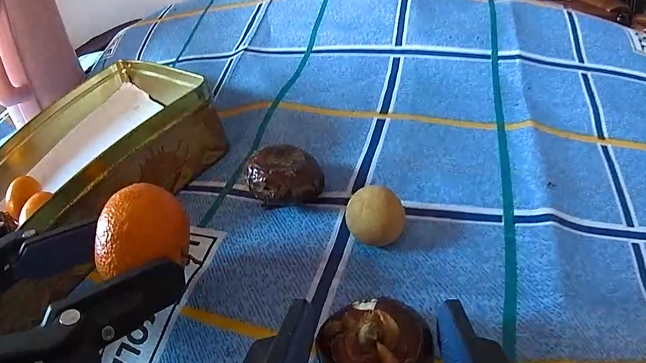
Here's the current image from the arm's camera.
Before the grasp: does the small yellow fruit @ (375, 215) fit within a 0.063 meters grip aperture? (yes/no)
yes
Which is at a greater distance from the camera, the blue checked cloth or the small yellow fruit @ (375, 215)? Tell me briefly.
The more distant is the blue checked cloth.
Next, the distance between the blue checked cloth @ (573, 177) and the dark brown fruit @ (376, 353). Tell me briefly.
Estimated: 0.15 meters.
